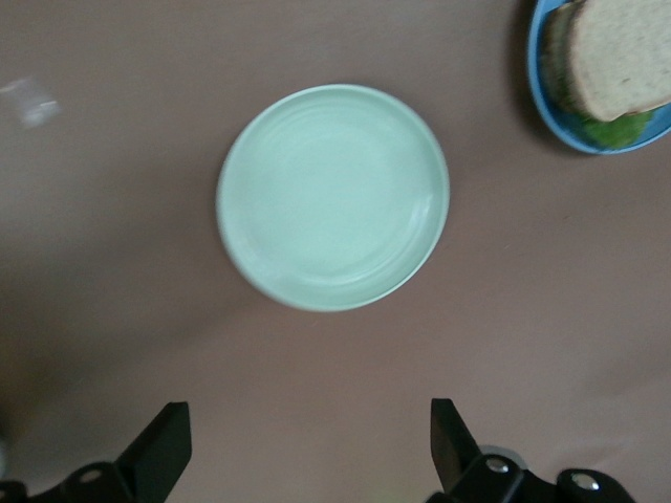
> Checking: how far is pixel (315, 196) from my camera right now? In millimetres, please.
363 millimetres.
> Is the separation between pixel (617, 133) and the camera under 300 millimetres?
No.
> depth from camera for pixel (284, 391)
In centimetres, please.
44.5 centimetres.
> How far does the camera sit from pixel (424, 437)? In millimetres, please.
510 millimetres.
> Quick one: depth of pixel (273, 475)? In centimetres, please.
48.9 centimetres.
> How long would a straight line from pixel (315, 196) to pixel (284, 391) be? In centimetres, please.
22.1 centimetres.
